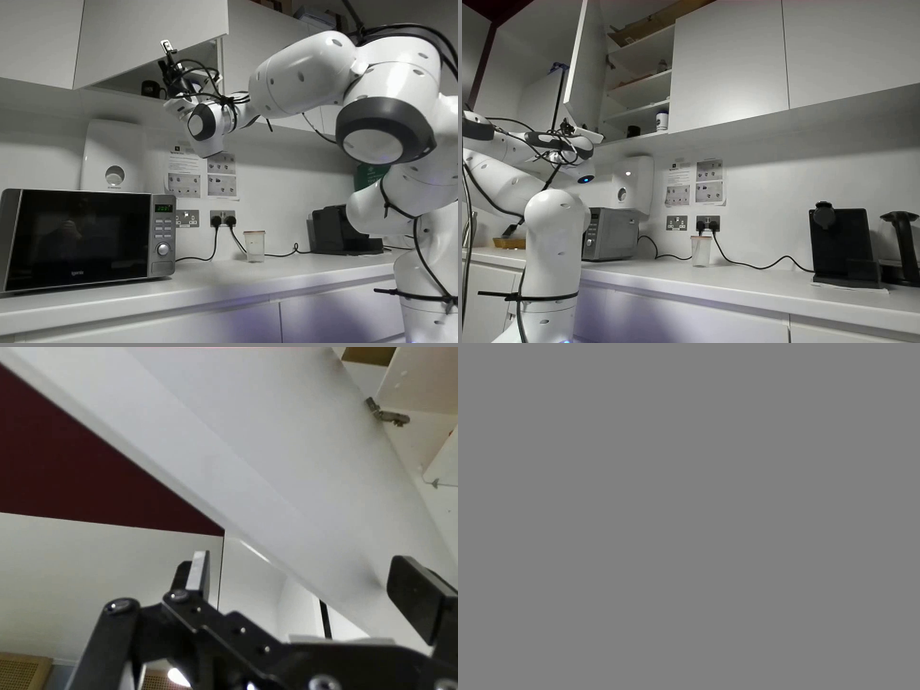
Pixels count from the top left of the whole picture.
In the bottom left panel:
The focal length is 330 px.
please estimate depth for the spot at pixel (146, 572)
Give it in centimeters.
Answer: 229.3 centimeters
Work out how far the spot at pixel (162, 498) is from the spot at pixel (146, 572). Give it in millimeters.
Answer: 707 millimeters
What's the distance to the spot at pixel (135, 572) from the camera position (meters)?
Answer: 2.292 meters
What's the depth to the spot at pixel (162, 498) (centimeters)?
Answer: 183.2 centimeters
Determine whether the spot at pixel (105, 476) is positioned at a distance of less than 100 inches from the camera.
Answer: yes
